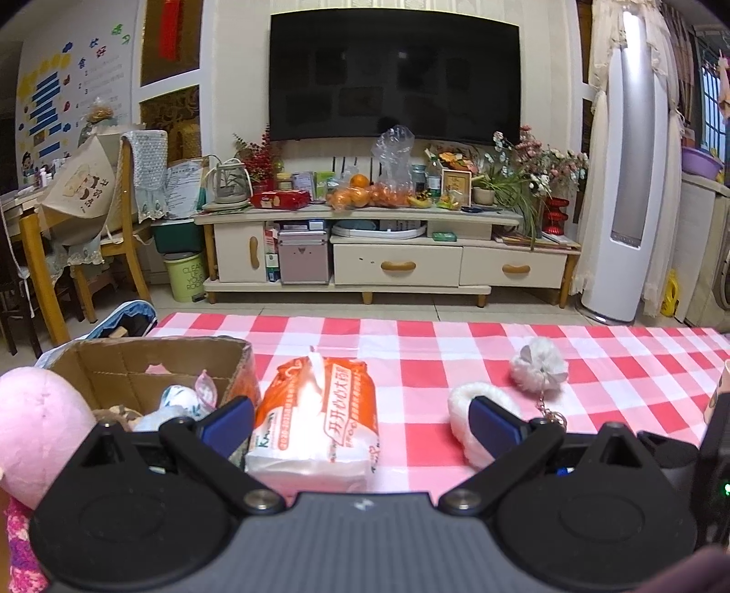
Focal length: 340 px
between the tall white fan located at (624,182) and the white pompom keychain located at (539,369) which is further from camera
tall white fan
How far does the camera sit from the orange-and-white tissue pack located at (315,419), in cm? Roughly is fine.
22
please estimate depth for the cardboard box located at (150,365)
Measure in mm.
260
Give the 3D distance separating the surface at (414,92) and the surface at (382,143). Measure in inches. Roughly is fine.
13
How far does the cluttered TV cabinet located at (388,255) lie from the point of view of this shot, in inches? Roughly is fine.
51
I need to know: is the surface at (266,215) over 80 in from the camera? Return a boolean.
false
